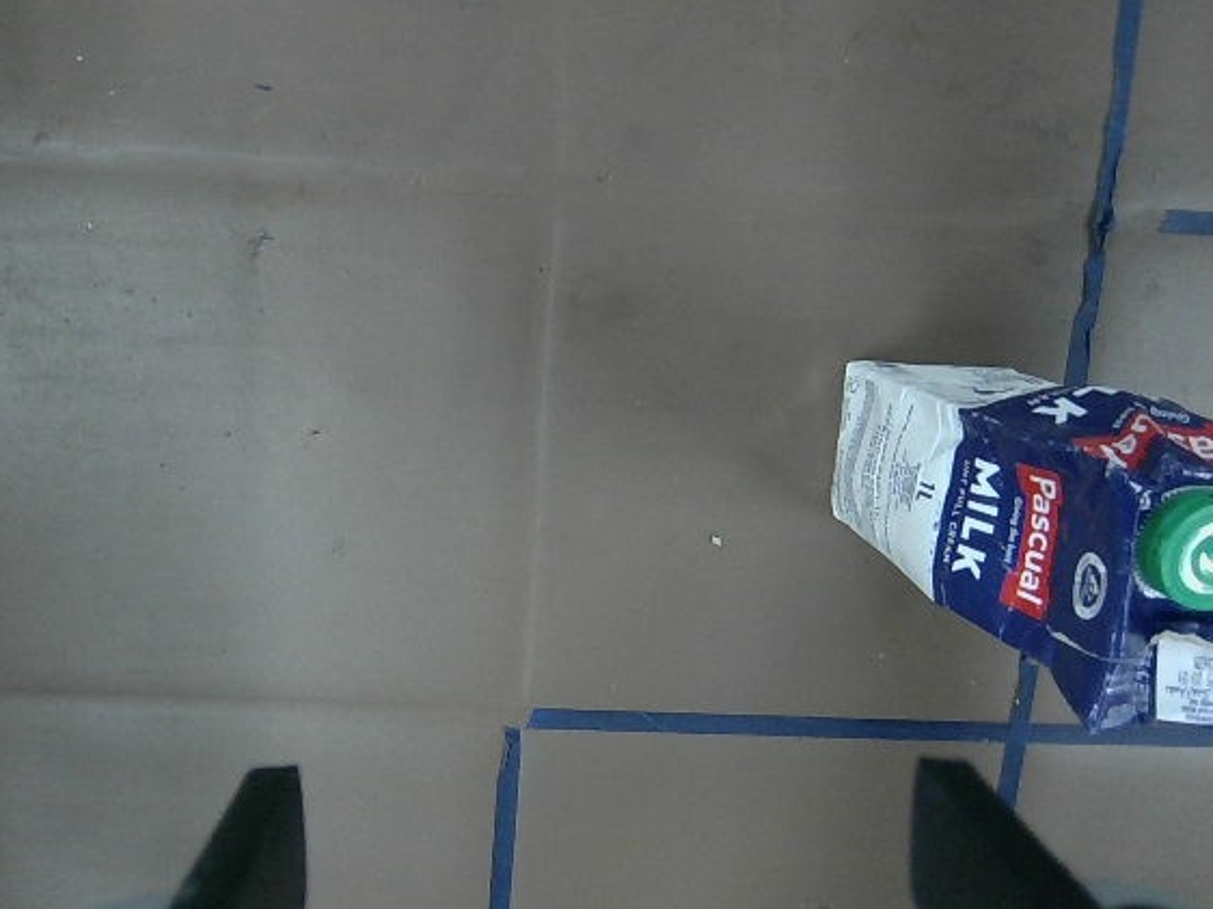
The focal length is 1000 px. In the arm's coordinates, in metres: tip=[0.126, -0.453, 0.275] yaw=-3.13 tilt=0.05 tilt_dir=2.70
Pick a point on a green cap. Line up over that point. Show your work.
Green cap: pixel (1177, 534)
Spot straight below the gripper: (531, 482)
Offset right in the image ≈ 0.156 m
Offset up in the image ≈ 0.016 m, ignoring height (the point only appears below the landing spot because of the viewpoint)
Image right, in the arm's axes = (cos(yaw), sin(yaw)) = (cos(-3.13), sin(-3.13)) = (-1.000, -0.012)
Image up, in the arm's axes = (-sin(yaw), cos(yaw)) = (0.012, -1.000)
Move = offset right * image right + offset up * image up = 0.156 * (-1.000, -0.012) + 0.016 * (0.012, -1.000) = (-0.156, -0.018) m
Goal = tip + move = (0.126, -0.453) + (-0.156, -0.018) = (-0.030, -0.471) m
Distance to move = sqrt((-0.156)^2 + (-0.018)^2) = 0.157 m
Already lined up (within 0.02 m)? 0.157 >= 0.02, so no
